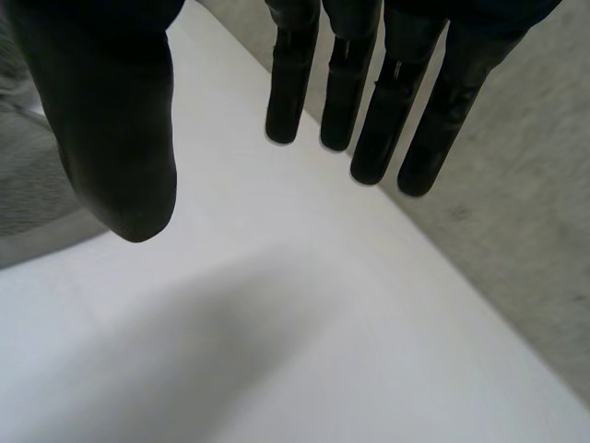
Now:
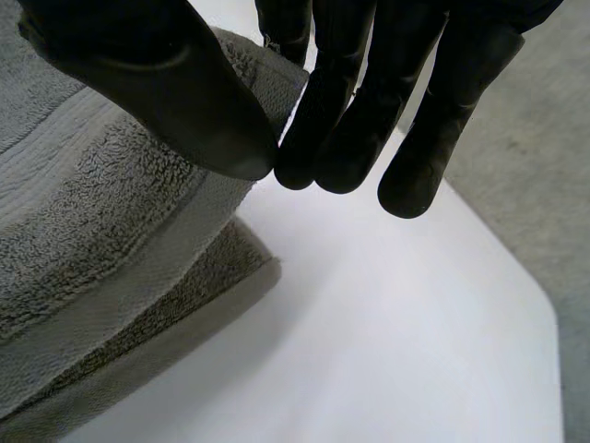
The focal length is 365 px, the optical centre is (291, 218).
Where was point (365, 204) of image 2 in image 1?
[446, 380]
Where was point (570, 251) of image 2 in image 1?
out of view
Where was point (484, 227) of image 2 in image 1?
[557, 379]
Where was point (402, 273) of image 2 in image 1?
out of view
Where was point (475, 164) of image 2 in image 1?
[540, 312]
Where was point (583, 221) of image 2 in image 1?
out of view
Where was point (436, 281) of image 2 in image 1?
out of view
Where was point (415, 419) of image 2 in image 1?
out of view
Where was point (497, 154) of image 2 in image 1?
[564, 305]
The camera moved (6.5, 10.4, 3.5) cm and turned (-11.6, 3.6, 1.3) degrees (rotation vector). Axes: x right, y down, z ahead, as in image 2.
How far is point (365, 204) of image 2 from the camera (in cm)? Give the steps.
In image 1: (446, 380)
Lens distortion: small
Corrected for the turn = (446, 380) rotated by (11.6, -3.6, -1.3) degrees = (413, 292)
Disparity in y = 292 - 204 = 88 px
Pixels from centre = 292 - 218 = 74 px
Depth = (focal length * move down - pixels from centre * move ahead) / disparity = (365 * 10.4 - 74 * 3.5) / 88 = (3796 - 259) / 88 = 3537 / 88 = 40.2 cm
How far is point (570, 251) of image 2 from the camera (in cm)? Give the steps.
In image 1: out of view, so can't triangulate
Estimated depth ~ 53.4 cm
